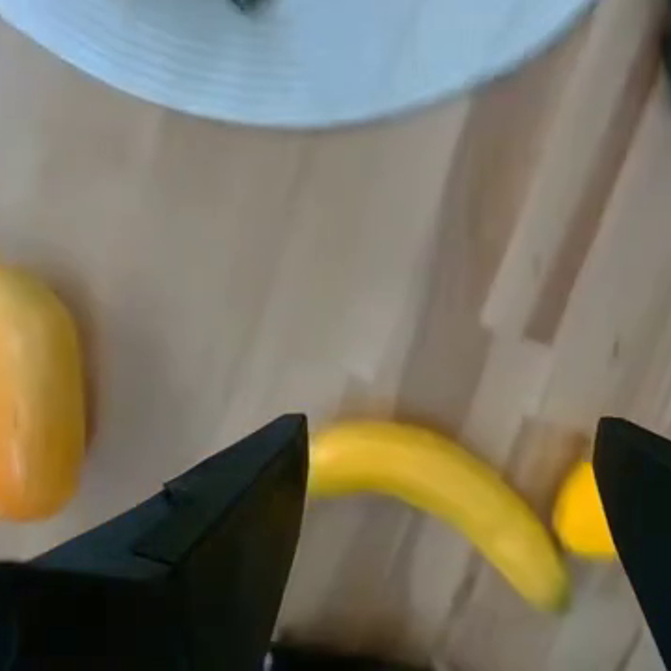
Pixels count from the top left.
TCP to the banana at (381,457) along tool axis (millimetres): 165
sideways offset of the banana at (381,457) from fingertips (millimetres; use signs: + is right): -24
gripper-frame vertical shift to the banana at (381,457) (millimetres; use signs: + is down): 101
